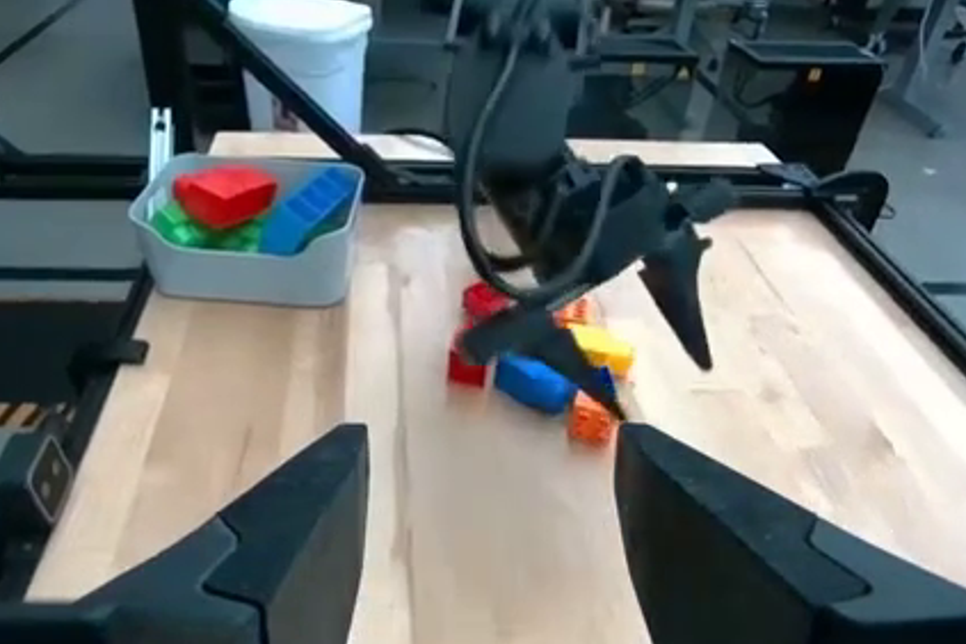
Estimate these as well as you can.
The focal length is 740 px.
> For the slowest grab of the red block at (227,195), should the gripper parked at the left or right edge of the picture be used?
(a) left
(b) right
(b) right
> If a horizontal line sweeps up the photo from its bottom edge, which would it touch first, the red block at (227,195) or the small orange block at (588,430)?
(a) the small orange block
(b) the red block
(a) the small orange block
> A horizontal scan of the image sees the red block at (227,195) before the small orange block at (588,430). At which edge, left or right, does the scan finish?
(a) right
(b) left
(a) right
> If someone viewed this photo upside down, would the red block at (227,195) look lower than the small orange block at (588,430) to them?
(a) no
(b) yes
(b) yes
